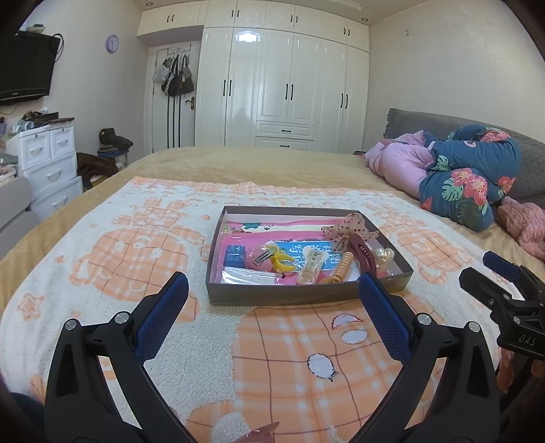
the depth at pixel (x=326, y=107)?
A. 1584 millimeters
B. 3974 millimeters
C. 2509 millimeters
C.
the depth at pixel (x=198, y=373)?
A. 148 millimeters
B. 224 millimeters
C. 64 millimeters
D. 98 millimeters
A.
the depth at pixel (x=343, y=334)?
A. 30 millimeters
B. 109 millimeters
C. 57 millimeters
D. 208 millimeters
D.
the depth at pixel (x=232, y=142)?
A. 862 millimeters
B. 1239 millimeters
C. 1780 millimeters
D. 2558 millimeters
D.
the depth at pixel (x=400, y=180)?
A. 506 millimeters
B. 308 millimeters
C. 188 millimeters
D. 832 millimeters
D.
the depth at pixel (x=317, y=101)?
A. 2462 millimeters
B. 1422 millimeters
A.
